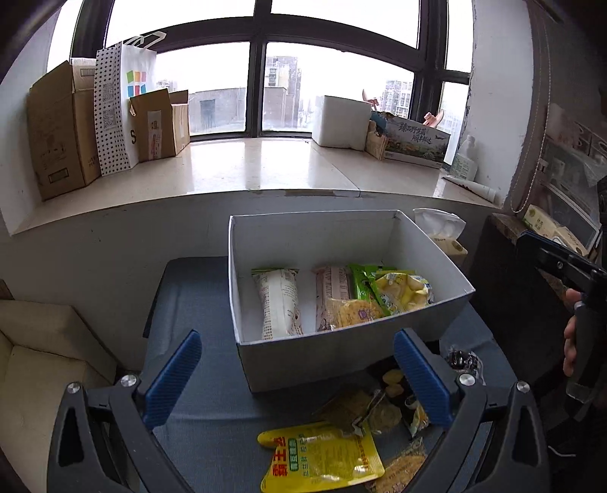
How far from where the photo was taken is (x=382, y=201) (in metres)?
0.437

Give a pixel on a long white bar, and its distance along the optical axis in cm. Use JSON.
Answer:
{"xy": [279, 305], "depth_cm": 28.5}

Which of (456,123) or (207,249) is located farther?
(456,123)

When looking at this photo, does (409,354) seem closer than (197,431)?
Yes

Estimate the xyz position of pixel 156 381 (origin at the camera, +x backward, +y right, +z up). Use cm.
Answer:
(-6.4, -5.1, -4.3)

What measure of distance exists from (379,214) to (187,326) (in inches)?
14.09

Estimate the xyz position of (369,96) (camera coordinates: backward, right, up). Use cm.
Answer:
(-69.9, 26.9, 63.9)

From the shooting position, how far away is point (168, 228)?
0.375 meters

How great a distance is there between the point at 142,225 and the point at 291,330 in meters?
0.329

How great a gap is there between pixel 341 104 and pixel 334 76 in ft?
0.839

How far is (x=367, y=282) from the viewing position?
0.364 metres

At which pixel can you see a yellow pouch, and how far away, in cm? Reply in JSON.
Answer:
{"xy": [322, 457], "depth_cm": 17.5}

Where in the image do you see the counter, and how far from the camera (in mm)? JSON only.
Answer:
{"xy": [197, 379], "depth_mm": 246}

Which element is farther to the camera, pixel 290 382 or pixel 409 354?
pixel 290 382

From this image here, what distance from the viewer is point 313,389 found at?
255 millimetres

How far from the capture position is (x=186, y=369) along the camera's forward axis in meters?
0.087

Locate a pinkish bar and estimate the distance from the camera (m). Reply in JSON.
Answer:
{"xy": [332, 288], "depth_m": 0.354}

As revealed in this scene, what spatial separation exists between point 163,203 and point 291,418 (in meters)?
0.379

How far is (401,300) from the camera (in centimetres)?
30.1

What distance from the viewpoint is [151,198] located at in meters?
0.339

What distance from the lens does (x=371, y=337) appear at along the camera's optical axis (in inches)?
8.39
